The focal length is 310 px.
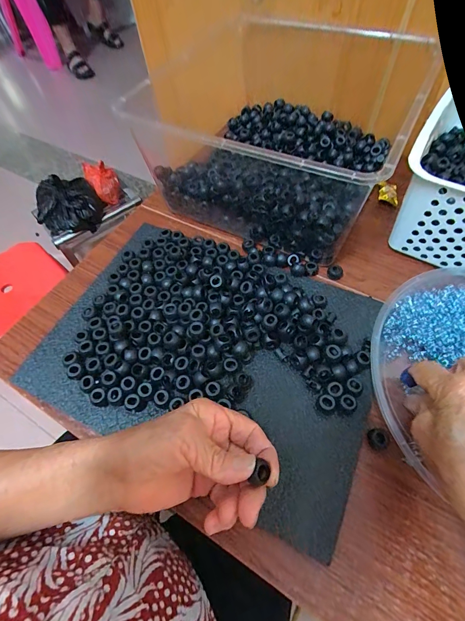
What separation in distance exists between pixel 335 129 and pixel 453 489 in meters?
0.470

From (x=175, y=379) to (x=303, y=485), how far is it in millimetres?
146

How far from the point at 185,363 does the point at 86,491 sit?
0.129 metres

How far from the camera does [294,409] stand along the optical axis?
0.288 m

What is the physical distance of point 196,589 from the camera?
0.285m

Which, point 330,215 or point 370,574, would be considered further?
point 330,215

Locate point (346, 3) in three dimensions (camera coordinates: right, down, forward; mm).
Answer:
(148, -396, 395)

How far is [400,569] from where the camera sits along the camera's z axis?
0.233m

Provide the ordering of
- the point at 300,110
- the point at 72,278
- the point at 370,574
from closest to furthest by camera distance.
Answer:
the point at 370,574 → the point at 72,278 → the point at 300,110

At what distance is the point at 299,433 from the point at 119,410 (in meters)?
0.172

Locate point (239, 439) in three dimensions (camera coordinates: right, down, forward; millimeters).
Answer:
(5, 100, 237)

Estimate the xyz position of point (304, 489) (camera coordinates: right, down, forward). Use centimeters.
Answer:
(5.9, 14.8, 25.4)

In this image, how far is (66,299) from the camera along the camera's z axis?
37.7cm

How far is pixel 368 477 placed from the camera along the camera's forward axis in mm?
264

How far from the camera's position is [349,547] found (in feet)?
0.786

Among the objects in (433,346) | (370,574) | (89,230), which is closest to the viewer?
(370,574)

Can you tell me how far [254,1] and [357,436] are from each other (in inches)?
23.26

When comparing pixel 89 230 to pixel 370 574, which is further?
pixel 89 230

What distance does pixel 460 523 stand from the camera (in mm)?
243

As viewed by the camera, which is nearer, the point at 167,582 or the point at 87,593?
the point at 87,593

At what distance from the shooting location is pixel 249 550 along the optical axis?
0.243 m

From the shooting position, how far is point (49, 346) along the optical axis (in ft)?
1.096

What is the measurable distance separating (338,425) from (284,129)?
432 millimetres
